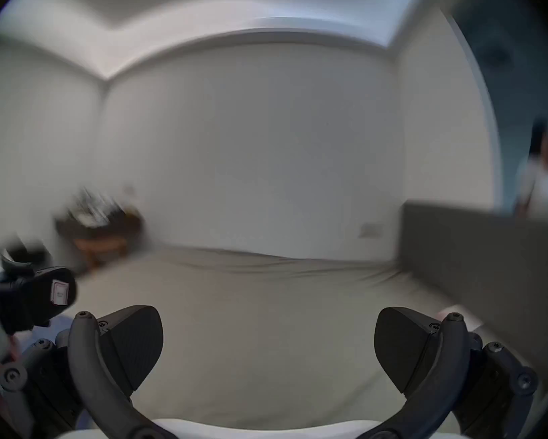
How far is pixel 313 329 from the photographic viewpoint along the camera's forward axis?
1.969ft

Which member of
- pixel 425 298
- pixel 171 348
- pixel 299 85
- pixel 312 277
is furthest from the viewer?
pixel 299 85

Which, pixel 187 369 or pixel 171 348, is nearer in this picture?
pixel 187 369

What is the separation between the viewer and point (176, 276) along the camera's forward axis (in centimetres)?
103.9

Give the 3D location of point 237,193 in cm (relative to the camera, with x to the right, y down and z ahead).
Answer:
(-28.0, -19.8, 141.7)

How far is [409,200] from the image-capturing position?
3.877 feet

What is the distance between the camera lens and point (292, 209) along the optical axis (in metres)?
1.394

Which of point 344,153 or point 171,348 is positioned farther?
point 344,153

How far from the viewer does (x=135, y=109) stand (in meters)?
1.359

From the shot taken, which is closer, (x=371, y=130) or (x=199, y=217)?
(x=371, y=130)

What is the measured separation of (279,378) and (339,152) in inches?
53.53

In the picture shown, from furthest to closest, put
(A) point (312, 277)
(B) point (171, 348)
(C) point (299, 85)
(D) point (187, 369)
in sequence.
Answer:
(C) point (299, 85) > (A) point (312, 277) > (B) point (171, 348) > (D) point (187, 369)

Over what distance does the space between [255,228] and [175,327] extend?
0.952 m

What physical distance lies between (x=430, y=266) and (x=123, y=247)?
2.281 meters

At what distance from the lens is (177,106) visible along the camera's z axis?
52.40 inches

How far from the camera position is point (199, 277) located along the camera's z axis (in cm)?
104.3

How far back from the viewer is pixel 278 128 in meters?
1.304

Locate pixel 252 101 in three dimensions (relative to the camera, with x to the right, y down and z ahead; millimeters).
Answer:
(-161, -912, 1280)

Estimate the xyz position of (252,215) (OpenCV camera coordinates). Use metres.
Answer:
(-0.160, -0.029, 1.432)

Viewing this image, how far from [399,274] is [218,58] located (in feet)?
6.915

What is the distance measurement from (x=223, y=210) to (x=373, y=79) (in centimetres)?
165.9

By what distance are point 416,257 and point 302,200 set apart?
924 mm

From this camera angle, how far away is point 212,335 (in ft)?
1.889
